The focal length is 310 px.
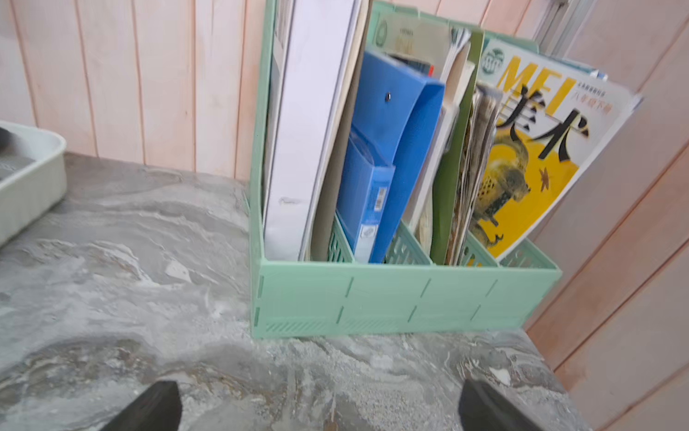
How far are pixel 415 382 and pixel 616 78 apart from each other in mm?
415

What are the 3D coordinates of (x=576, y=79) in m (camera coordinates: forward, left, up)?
(0.354, -0.247, 0.136)

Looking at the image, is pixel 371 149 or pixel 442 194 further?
pixel 442 194

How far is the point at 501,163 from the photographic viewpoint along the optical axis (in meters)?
0.41

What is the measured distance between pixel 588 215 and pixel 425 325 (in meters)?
0.26

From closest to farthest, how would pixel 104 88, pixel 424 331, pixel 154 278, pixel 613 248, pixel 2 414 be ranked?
pixel 2 414
pixel 154 278
pixel 424 331
pixel 613 248
pixel 104 88

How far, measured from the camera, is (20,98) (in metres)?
0.41

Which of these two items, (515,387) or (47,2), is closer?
(515,387)

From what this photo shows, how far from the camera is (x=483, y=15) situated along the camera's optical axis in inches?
17.90

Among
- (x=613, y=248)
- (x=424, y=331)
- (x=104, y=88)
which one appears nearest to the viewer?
(x=424, y=331)

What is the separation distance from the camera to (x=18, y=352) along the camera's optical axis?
0.741ft

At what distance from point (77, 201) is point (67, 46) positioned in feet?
0.66

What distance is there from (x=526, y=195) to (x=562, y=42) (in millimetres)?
231

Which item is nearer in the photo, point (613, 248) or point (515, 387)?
point (515, 387)

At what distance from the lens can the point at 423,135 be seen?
0.27m

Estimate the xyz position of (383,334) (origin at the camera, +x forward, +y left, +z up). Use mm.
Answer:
(335, -40, -119)

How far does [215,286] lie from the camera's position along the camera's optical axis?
327 millimetres

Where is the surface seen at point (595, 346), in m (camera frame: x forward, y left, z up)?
(0.386, -0.294, -0.143)

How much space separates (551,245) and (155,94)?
1.984ft

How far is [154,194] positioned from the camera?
0.43 metres

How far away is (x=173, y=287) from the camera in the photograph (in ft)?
1.03

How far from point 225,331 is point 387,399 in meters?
0.16

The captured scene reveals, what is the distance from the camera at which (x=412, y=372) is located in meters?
0.31
